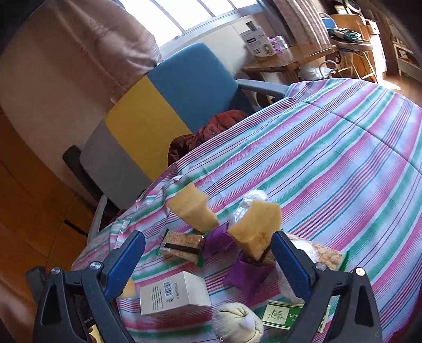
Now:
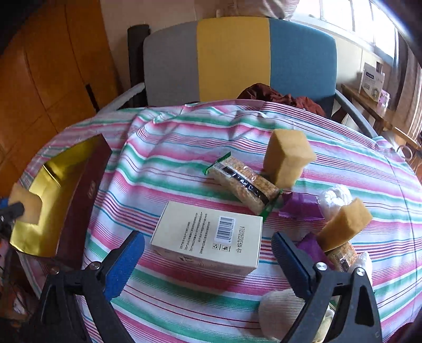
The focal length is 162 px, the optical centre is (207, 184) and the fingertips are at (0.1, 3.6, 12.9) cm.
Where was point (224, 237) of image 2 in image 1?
[169, 294]
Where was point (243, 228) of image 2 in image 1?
[175, 284]
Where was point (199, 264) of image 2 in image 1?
[174, 313]
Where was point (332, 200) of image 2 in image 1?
[239, 216]
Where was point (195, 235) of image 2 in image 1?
[157, 299]
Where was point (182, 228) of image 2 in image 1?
[150, 299]
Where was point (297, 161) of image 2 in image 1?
[195, 212]
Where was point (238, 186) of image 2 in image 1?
[176, 253]
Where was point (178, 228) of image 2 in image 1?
[148, 300]
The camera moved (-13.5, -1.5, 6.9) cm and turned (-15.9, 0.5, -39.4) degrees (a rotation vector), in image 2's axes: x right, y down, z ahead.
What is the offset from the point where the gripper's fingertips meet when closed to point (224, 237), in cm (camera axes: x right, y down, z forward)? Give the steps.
Same point in image 1: (169, 294)
Lens distortion: too large to triangulate
Depth ≈ 13.8 cm
Right of the camera ≈ 1.5 cm
Down from the camera ≈ 4.7 cm
From the fingertips = (right, down, depth) - fingertips = (1.5, 4.7, 13.8) - (0.1, 3.6, 12.9) = (1.4, 1.1, 0.9) cm
Between the fingers? maybe
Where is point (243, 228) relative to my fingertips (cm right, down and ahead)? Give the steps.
Same point in image 1: (175, 284)
Lens distortion: too large to triangulate
Depth ≈ 14.1 cm
Right of the camera ≈ 3.2 cm
Down from the camera ≈ 4.1 cm
From the fingertips = (right, down, depth) - fingertips = (3.2, 4.1, 14.1) - (0.1, 3.6, 12.9) = (3.1, 0.5, 1.2) cm
Between the fingers? maybe
